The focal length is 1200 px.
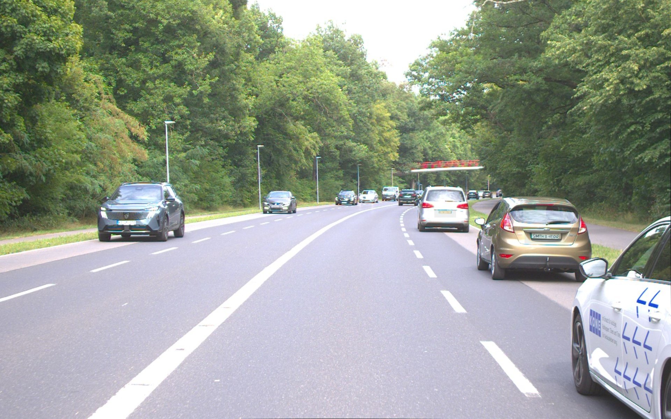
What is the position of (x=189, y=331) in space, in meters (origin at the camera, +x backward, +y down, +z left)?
(-12.98, 1.36, 1.56)

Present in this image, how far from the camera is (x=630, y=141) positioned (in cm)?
4292

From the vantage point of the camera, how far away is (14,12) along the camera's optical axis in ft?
126

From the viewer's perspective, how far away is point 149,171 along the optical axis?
71.0m

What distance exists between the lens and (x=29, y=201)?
45750 millimetres

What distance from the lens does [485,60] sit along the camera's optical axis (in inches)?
2691

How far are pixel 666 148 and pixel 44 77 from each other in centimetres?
2206

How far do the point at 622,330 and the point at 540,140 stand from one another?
239 ft

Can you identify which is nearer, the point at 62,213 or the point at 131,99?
the point at 62,213

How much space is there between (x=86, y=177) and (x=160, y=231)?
796 inches

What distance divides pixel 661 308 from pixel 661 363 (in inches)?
15.1

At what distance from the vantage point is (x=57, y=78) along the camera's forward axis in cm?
4232

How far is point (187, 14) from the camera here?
70079 mm

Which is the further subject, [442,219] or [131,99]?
[131,99]

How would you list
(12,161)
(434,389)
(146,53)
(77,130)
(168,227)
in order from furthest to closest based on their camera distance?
(146,53) > (77,130) > (12,161) > (168,227) > (434,389)

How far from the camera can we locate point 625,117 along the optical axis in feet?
141

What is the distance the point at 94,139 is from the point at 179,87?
56.5 feet

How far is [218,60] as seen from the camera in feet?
235

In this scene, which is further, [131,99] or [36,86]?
[131,99]

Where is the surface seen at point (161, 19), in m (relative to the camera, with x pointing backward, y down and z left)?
(-71.16, -10.96, 10.22)

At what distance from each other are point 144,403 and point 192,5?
63.3m

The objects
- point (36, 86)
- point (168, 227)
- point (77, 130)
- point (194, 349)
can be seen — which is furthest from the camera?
point (77, 130)

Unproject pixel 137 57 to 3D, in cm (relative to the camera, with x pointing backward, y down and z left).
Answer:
(-7327, -901, 1199)
